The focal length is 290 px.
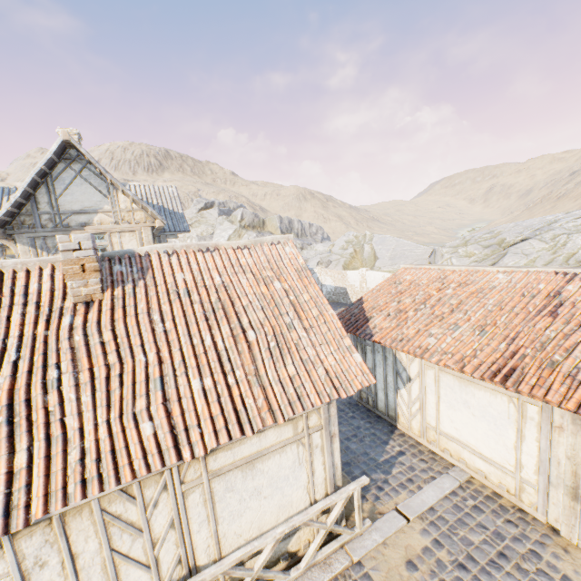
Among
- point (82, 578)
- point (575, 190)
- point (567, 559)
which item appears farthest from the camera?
point (575, 190)

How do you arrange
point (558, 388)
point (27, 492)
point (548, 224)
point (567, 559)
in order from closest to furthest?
point (27, 492)
point (558, 388)
point (567, 559)
point (548, 224)

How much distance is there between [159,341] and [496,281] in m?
8.56

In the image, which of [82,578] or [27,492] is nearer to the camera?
[27,492]

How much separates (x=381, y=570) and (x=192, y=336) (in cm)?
536

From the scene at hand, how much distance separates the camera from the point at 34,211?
9.66m

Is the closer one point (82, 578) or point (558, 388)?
point (82, 578)

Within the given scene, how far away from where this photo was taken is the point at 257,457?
15.8ft

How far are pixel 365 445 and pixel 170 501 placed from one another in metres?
5.73

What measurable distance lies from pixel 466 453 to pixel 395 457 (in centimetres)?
169

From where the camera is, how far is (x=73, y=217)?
33.4ft

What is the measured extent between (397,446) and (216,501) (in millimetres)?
5520

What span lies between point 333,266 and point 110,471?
28.9 meters

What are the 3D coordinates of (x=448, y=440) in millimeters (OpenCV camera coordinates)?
(4000, 3794, 7336)

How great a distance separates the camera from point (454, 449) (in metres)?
7.23

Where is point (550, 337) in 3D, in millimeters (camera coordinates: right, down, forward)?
(4977, 895, 5559)

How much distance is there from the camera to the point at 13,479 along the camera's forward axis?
3598mm

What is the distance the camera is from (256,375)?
17.0 feet

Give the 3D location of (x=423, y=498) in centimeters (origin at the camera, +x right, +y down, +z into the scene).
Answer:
(292, 457, 638)

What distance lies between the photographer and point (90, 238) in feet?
17.0

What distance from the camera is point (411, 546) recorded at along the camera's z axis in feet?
18.0

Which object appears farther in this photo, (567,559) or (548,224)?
(548,224)

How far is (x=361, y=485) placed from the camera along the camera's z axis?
5582 millimetres
